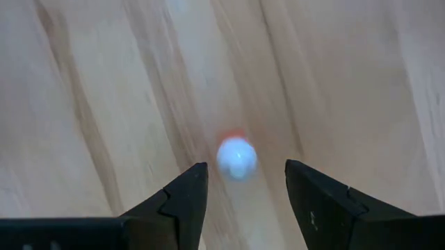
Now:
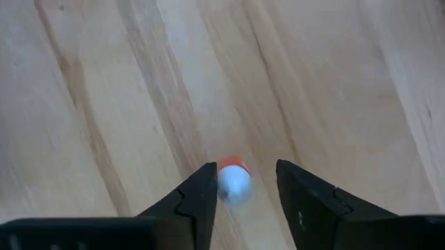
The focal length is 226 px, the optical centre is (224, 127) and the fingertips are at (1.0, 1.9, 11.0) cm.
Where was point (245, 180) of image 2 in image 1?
[249, 154]
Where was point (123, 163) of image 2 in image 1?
[111, 134]
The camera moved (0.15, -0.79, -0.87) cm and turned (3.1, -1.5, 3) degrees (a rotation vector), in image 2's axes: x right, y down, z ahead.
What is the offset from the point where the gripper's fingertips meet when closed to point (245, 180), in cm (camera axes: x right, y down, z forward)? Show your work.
Match in image 1: (249, 154)
Lens distortion: small
Without the rotation = (249, 154) rotated by (-3.1, 1.5, -3) degrees = (257, 165)
Shift in y = 165 − 180 = -15 px
Pixels from centre = 165 − 127 = 38 px
Depth = (focal length × move down − pixels from centre × move ahead) ÷ shift = (226 × (-0.79) − 38 × (-0.87)) ÷ (-15) = (-178.54 − (-33.06)) ÷ (-15) = -145.48 ÷ (-15) = 9.7 cm
Right of the camera = (x − centre x) × depth ÷ focal length = (245 − 224) × 9.7 ÷ 226 = 0.9 cm
Down from the camera = (y − centre y) × depth ÷ focal length = (180 − 127) × 9.7 ÷ 226 = 2.3 cm
From the fingertips = (right, down, depth) − fingertips = (0.9, 2.3, 9.7) − (1.0, 1.9, 11.0) = (-0.1, 0.4, -1.3) cm
Is that point where the fingertips would close? yes
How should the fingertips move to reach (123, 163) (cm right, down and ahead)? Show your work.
Match in image 1: (111, 134)
Lens distortion: small
Without the rotation = (111, 134) rotated by (-3.1, 1.5, -3) degrees = (119, 152)
Shift in y = 152 − 163 = -11 px
Pixels from centre = 152 − 127 = 25 px
Depth = (focal length × move down − pixels from centre × move ahead) ÷ shift = (226 × (-0.79) − 25 × (-0.87)) ÷ (-11) = (-178.54 − (-21.75)) ÷ (-11) = -156.79 ÷ (-11) = 14.3 cm
Right of the camera = (x − centre x) × depth ÷ focal length = (123 − 224) × 14.3 ÷ 226 = -6.4 cm
Down from the camera = (y − centre y) × depth ÷ focal length = (163 − 127) × 14.3 ÷ 226 = 2.3 cm
From the fingertips = (right, down, depth) − fingertips = (-6.4, 2.3, 14.3) − (1.0, 1.9, 11.0) = (-7.4, 0.4, 3.3) cm
Is that point where the fingertips would close? no
